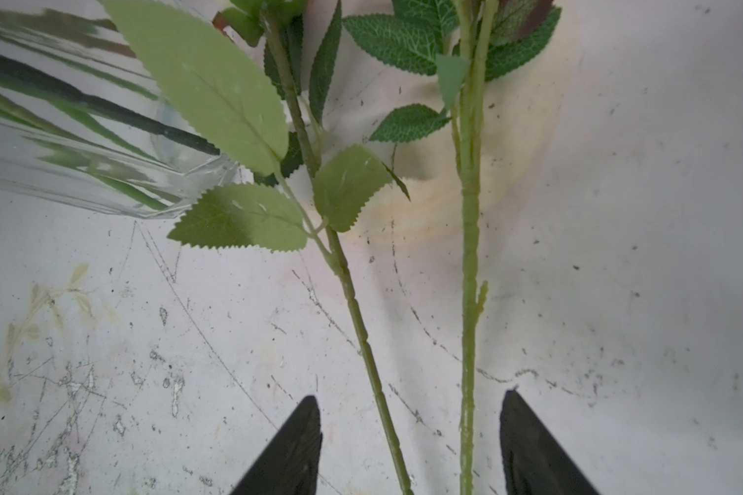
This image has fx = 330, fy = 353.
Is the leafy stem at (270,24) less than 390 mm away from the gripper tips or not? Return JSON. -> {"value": true}
